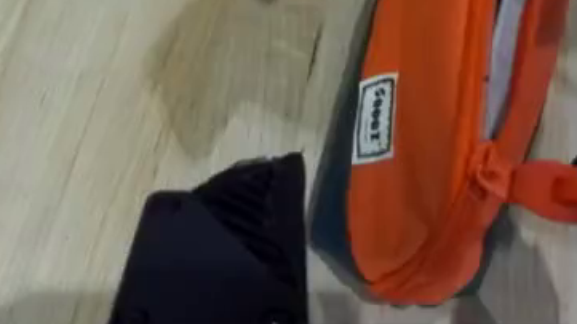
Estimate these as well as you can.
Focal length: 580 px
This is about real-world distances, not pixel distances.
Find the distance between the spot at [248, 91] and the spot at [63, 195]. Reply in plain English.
About 9.3 centimeters, straight-line.
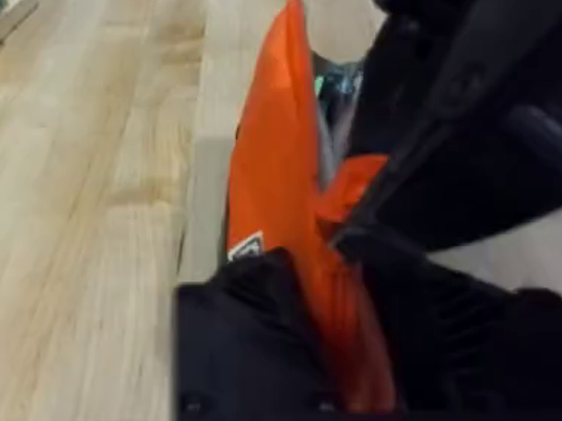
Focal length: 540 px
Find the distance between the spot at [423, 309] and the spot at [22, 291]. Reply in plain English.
About 20.0 centimeters, straight-line.
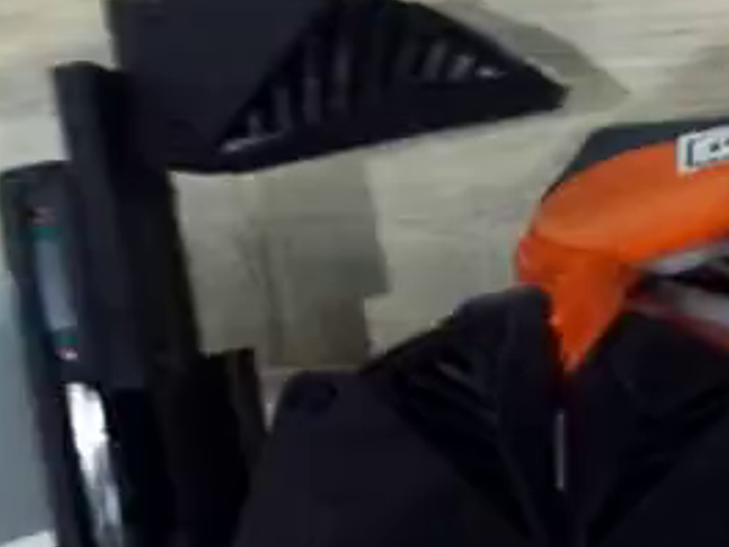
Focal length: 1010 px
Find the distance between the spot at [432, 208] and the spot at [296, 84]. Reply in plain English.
About 10.7 centimeters, straight-line.
